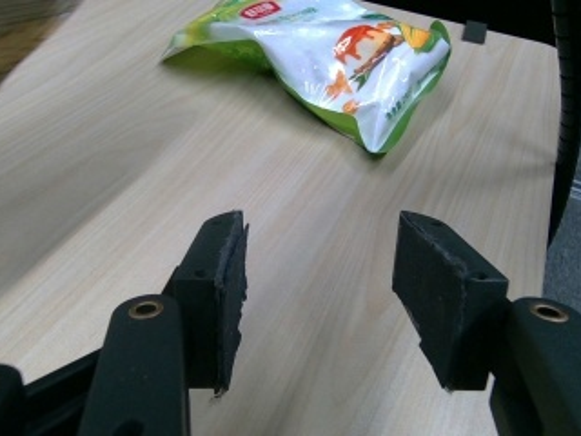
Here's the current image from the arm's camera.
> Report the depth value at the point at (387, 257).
Close to 20.1 centimeters.
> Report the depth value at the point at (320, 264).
Close to 19.6 centimeters.
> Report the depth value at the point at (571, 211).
Close to 110.2 centimeters.
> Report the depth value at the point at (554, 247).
Close to 101.7 centimeters.
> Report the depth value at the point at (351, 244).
Close to 20.6 centimeters.
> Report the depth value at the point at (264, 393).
Close to 15.5 centimeters.
